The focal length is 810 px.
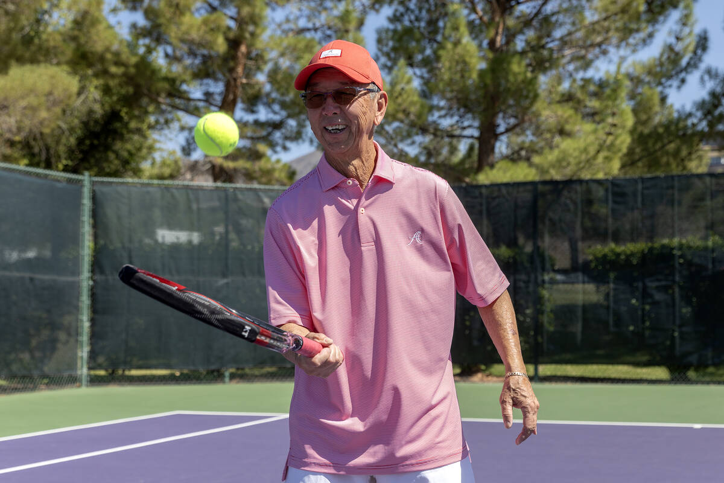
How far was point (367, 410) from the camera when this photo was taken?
207cm

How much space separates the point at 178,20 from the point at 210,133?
690 cm

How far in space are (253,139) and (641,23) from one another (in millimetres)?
7049

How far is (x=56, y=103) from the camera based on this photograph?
12.9 meters

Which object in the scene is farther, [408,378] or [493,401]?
[493,401]

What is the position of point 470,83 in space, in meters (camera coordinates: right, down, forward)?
(1.67, -2.42, 12.33)

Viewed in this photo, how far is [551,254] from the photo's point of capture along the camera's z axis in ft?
31.4

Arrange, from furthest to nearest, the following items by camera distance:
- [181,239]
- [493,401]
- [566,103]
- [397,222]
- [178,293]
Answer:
[566,103] > [181,239] > [493,401] > [397,222] > [178,293]

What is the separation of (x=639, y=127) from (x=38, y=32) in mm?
10750

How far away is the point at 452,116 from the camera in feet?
43.3

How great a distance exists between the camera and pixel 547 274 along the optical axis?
375 inches

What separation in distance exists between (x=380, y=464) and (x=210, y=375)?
8.38 meters

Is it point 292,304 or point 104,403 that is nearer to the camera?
point 292,304

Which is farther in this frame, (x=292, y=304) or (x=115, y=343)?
(x=115, y=343)

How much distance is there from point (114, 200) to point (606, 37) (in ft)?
27.7

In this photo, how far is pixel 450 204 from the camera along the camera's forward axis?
220 cm

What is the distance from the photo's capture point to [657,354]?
9133 mm

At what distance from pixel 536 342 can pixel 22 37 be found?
1034 centimetres

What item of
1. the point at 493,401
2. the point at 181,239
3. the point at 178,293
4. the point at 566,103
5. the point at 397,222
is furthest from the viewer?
the point at 566,103

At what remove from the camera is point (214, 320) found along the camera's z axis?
188 cm

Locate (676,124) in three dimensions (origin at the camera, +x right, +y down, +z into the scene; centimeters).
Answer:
(543, -202, 1391)

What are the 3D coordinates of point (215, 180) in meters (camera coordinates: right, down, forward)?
(-2.63, -1.10, 14.45)

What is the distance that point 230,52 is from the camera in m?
14.4
